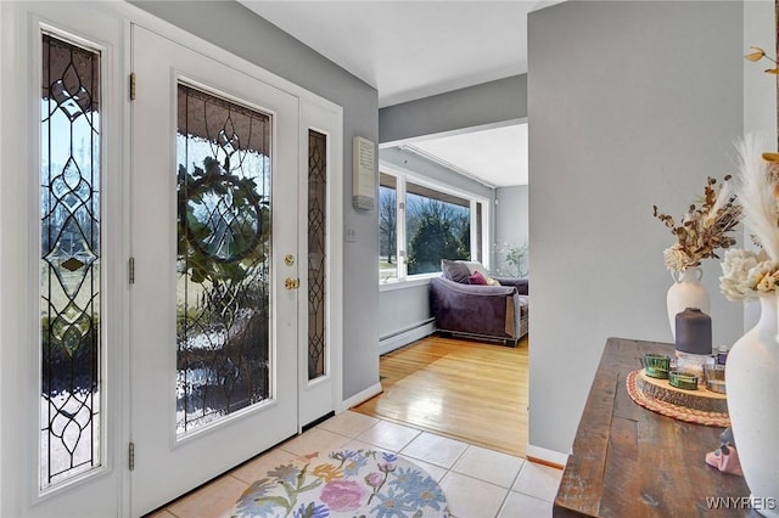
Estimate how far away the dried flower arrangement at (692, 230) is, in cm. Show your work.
Endpoints: (655, 218), (735, 196)
True span ≈ 24.6 cm
Apparent span = √((735 - 655)² + (218 - 196)²) = 83 px
Focal length ≈ 380 px
Depth = focal length × true span / apparent span = 380 × 24.6 / 83 = 112.6 cm
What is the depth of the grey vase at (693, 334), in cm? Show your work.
Endpoints: (693, 308), (693, 354)
True span ≈ 13.1 cm
Apparent span = 354 - 308 = 46 px
Depth = focal length × true span / apparent span = 380 × 13.1 / 46 = 108.2 cm
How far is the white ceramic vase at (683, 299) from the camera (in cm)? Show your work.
Endpoints: (673, 273), (673, 340)
True span ≈ 20.5 cm
Apparent span = 340 - 273 = 67 px
Depth = focal length × true span / apparent span = 380 × 20.5 / 67 = 116.3 cm
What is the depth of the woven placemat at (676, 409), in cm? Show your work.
Endpoints: (626, 376), (728, 426)
True span ≈ 25.4 cm
Apparent span = √((728 - 626)² + (426 - 376)²) = 114 px
Depth = focal length × true span / apparent span = 380 × 25.4 / 114 = 84.7 cm
